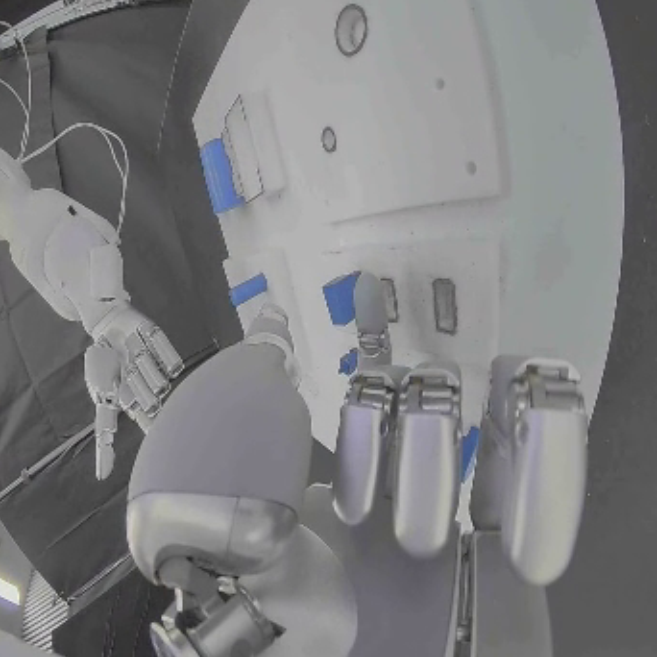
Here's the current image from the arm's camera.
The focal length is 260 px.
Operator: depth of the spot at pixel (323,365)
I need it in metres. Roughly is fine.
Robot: It's roughly 0.25 metres from the lens.
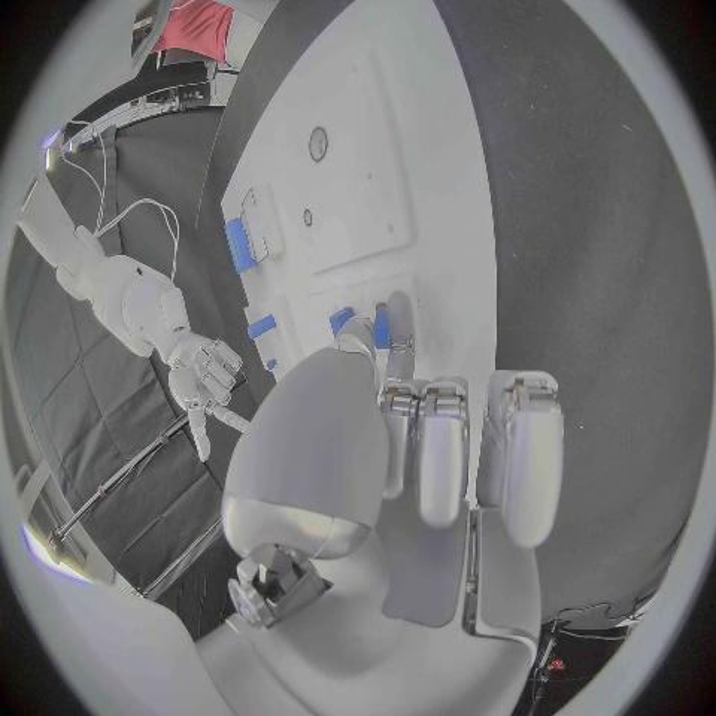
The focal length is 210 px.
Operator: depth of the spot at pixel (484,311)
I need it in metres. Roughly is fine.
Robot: It's roughly 0.11 metres from the lens.
